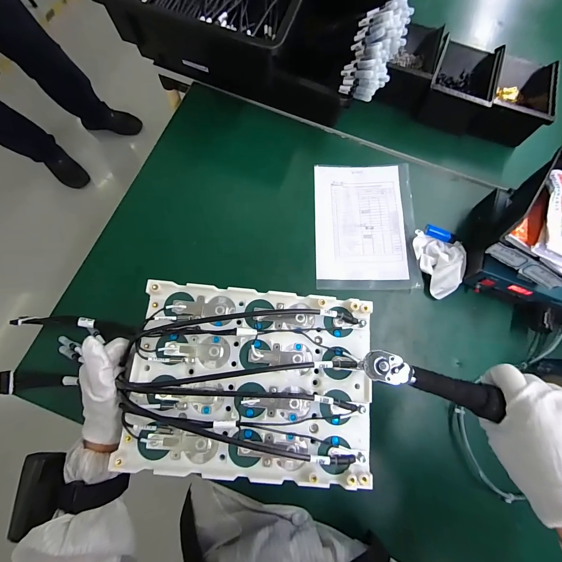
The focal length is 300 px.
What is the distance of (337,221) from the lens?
526 mm

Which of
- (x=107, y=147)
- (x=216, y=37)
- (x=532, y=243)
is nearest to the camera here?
(x=532, y=243)

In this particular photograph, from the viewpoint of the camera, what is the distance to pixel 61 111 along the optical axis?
148.5cm

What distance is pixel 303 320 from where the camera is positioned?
323 millimetres

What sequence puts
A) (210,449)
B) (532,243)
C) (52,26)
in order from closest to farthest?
(210,449) → (532,243) → (52,26)

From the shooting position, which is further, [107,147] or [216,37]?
[107,147]

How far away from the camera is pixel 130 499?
48.3 cm

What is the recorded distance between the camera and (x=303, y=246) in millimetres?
513

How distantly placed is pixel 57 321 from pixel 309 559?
0.458 metres

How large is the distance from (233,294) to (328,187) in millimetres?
314

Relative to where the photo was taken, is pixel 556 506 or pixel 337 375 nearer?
pixel 556 506

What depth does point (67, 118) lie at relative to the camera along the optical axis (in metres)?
1.512

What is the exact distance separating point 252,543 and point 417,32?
0.884m

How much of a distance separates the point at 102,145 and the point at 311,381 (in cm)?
192.7

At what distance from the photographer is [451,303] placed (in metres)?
0.490

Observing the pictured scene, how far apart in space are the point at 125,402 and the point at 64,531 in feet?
0.406

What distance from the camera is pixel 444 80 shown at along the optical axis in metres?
0.605

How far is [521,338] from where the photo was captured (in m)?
0.475

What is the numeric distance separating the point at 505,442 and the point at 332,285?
0.296m

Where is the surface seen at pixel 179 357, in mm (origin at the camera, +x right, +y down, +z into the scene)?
(-104, 78, 308)

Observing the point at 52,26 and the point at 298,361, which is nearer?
the point at 298,361

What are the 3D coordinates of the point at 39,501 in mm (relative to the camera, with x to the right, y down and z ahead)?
(-235, 215, 294)

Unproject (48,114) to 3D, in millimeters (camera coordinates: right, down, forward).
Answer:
(-1099, -788, 1428)
